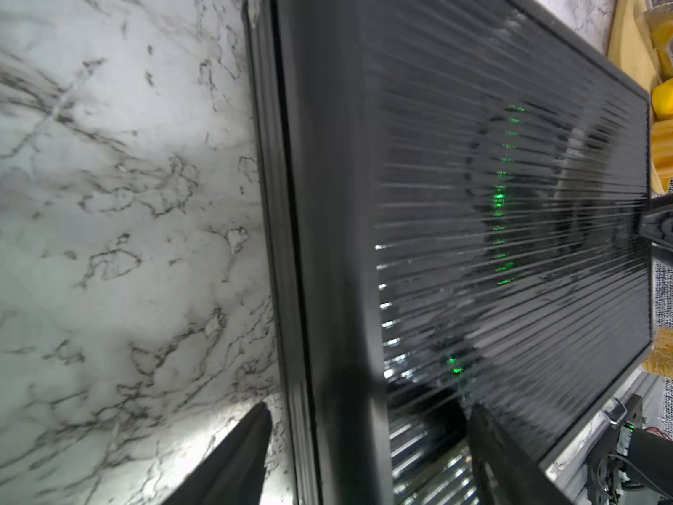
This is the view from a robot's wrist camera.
point (585, 488) observed depth (millimeters): 331
deeper object, point (383, 307) vs point (487, 80): point (487, 80)
point (385, 250) camera depth (millimeters): 79
point (162, 36) camera range (millimeters): 102
depth to point (407, 354) (millimeters): 81
d(point (385, 250), point (162, 36)) (millimeters): 102
